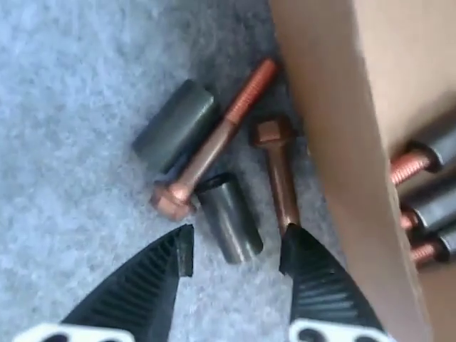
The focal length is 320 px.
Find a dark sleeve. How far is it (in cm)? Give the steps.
Position in the image: (229, 217)
Endpoints: (212, 178), (247, 261)
Apparent size = sqrt((247 - 212)^2 + (261 - 178)^2) = 90 px
Physical size: about 3.6 cm
Distance from the camera = focal length * physical size / apparent size = 320 * 3.6 / 90 = 12.8 cm
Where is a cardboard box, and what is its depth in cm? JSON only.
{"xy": [334, 142], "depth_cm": 10.5}
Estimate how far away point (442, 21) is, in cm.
13.8
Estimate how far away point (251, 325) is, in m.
0.150
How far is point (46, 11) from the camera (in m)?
0.114
